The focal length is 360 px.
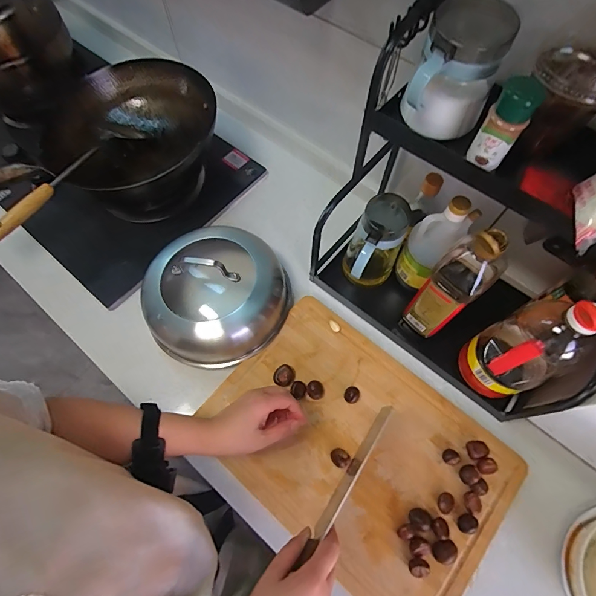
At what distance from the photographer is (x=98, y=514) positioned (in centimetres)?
27.9

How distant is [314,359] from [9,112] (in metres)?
0.801

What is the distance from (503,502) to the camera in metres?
0.511

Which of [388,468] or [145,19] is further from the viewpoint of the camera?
[145,19]

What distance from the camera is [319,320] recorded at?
63.0cm

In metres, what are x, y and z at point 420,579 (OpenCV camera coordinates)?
(0.163, 0.375, 0.477)

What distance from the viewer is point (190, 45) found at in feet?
2.904

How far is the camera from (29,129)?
769 mm

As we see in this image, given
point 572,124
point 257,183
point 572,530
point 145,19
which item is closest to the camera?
point 572,124

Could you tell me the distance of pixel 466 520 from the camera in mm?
500

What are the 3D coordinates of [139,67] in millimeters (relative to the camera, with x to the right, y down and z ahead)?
(-290, -423, 658)

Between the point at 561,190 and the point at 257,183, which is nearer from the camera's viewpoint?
the point at 561,190

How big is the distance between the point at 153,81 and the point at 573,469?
95.6cm

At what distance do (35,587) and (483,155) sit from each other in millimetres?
495

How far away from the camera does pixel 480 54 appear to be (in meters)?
0.351

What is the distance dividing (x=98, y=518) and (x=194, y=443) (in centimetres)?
16.8

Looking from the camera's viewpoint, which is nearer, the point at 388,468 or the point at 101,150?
the point at 388,468

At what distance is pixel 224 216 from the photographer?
74.0 cm

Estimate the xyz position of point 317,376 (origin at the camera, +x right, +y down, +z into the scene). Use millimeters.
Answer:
(31, 129, 587)

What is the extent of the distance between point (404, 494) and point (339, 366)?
0.206 meters

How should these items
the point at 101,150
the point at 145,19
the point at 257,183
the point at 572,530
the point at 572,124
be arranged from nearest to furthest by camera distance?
the point at 572,124, the point at 572,530, the point at 101,150, the point at 257,183, the point at 145,19

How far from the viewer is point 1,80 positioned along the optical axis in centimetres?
66.7

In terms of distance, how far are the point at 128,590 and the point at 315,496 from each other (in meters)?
0.293
